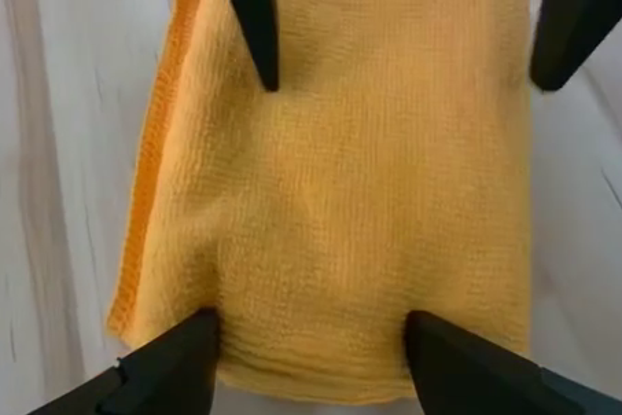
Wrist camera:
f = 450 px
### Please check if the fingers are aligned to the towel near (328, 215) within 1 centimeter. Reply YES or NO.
NO.

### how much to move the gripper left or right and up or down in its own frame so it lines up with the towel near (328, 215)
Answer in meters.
Right 0.003 meters; up 0.027 meters.

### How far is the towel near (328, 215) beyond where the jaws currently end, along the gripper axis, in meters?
0.008 meters.

